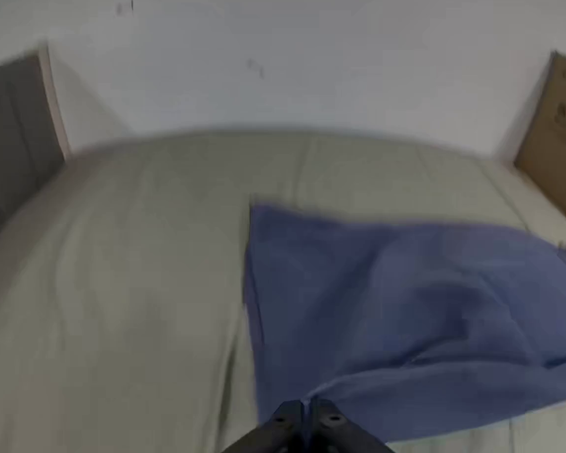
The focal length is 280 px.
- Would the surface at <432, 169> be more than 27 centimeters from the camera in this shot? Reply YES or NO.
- YES
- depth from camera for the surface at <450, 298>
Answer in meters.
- about 0.263 meters
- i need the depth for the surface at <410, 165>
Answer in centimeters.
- about 58.3 centimeters
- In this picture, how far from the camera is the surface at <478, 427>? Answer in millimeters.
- about 158 millimeters
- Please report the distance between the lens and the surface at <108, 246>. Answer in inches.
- about 13.2 inches
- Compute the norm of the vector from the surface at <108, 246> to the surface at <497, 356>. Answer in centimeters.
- about 48.2 centimeters
